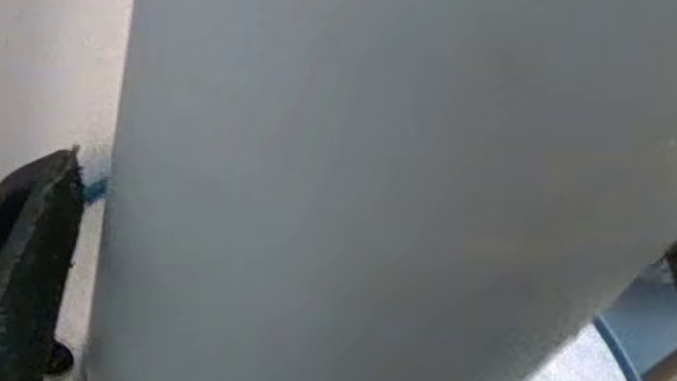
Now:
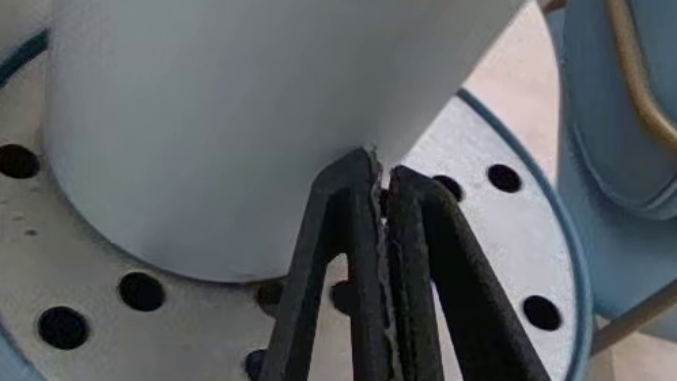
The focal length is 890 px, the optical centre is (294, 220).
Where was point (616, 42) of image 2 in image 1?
hidden
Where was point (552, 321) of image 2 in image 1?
out of view
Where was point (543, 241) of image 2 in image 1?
out of view
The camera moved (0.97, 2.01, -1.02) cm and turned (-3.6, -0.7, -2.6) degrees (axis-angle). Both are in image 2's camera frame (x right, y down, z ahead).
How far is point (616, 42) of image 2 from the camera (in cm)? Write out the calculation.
In image 1: hidden, so can't triangulate
Depth ≈ 74.6 cm
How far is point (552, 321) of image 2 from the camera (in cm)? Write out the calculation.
In image 1: out of view, so can't triangulate
Depth ≈ 16.5 cm
